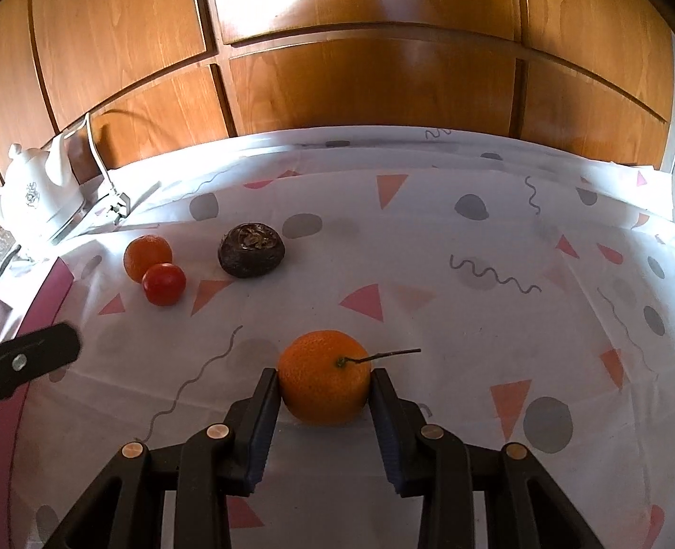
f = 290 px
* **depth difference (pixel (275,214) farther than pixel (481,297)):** 67 millimetres.
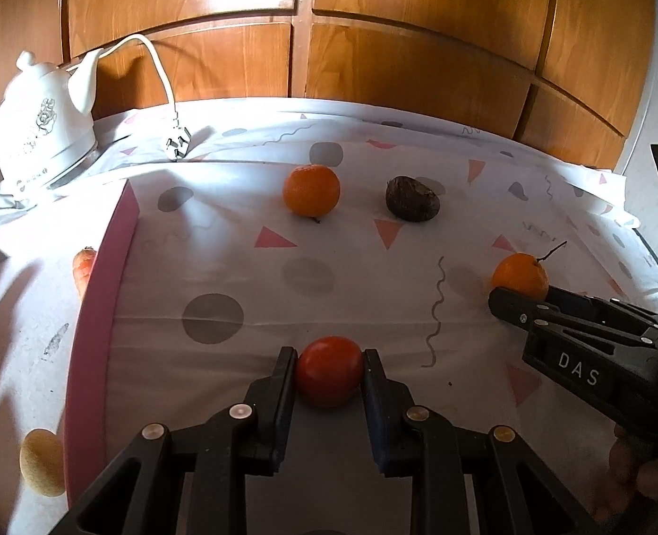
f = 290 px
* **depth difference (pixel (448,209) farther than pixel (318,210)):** 46 millimetres.
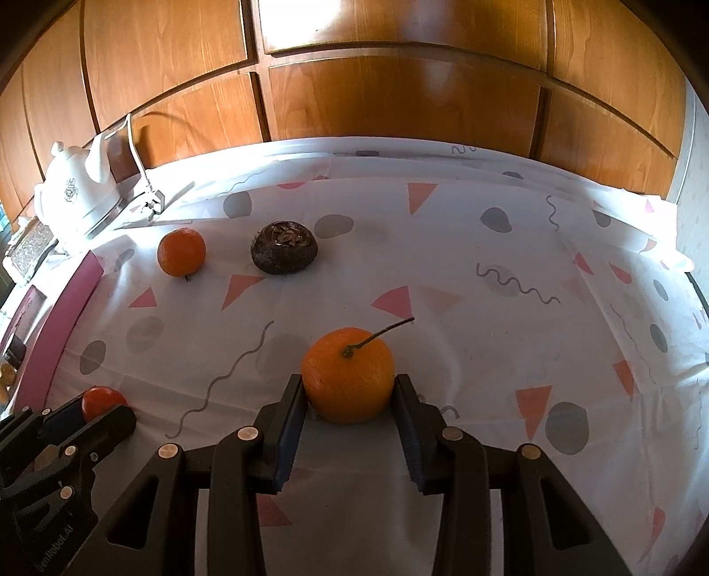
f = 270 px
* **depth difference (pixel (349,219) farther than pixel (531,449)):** 142 millimetres.
